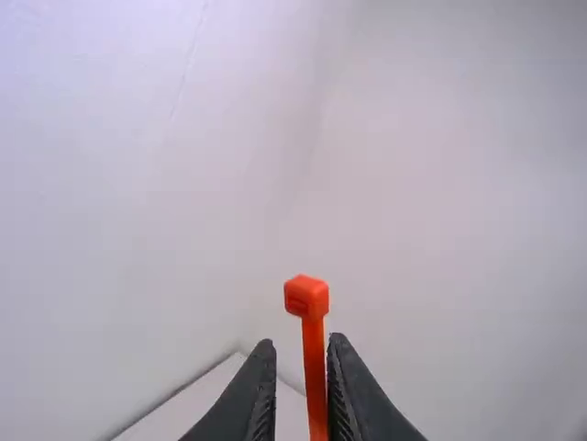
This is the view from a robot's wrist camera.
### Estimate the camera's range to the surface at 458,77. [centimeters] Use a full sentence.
The surface at 458,77 lies at roughly 75.9 cm from the camera.

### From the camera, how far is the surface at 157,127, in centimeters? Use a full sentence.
The surface at 157,127 appears at a camera distance of 46.3 cm.

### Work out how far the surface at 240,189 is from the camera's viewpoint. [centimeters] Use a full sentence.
From the viewpoint of this photo, the surface at 240,189 is 70.2 cm away.

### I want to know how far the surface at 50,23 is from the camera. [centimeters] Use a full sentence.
Seen from the camera, the surface at 50,23 lies at a depth of 31.7 cm.

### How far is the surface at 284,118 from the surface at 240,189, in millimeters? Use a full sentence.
As the crow flies, the surface at 284,118 to the surface at 240,189 is 173 mm.

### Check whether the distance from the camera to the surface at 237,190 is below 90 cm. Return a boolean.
true

